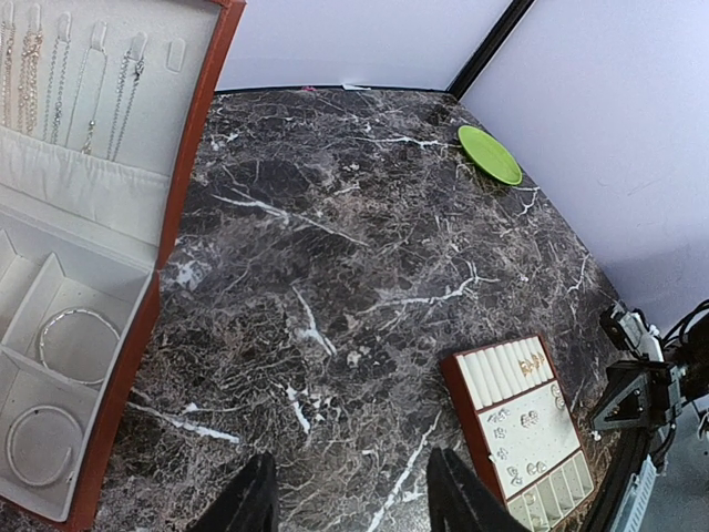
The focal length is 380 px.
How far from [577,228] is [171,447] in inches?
33.49

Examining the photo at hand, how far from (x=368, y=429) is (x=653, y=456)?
540 millimetres

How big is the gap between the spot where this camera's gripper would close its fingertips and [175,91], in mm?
189

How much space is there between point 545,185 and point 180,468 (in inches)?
33.89

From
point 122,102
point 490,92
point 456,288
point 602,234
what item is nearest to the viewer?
point 122,102

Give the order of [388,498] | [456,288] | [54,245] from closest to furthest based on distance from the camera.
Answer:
1. [54,245]
2. [388,498]
3. [456,288]

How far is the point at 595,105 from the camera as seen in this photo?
2.058 ft

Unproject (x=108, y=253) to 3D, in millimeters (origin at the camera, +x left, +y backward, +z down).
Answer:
(157, -219, -9)

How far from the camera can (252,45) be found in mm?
445

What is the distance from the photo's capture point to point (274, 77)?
1.705 ft

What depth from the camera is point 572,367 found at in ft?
1.48

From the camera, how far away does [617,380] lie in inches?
13.31

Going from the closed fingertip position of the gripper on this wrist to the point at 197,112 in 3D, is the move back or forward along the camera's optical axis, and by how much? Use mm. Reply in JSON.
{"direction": "forward", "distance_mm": 84}

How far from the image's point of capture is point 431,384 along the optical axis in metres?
0.34

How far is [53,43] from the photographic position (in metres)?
0.15

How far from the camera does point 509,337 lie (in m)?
0.43

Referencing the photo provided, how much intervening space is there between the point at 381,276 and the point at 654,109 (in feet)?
2.21

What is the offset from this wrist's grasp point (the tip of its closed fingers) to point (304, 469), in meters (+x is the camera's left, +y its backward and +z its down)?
(0.033, -0.163, 0.096)

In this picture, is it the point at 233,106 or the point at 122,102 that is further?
the point at 233,106

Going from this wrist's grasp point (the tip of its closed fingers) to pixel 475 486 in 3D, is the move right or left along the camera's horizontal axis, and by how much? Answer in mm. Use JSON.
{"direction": "right", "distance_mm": 26}

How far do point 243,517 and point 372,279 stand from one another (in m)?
0.33

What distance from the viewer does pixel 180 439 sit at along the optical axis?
0.23m

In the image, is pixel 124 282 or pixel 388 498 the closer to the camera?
pixel 124 282

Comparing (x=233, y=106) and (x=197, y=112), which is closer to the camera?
(x=197, y=112)

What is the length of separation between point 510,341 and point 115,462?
1.286ft

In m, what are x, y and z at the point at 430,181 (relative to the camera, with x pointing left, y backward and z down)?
(-0.123, -0.532, -0.124)

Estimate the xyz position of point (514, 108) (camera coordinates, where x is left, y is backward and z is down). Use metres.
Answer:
(-0.393, -0.771, -0.369)
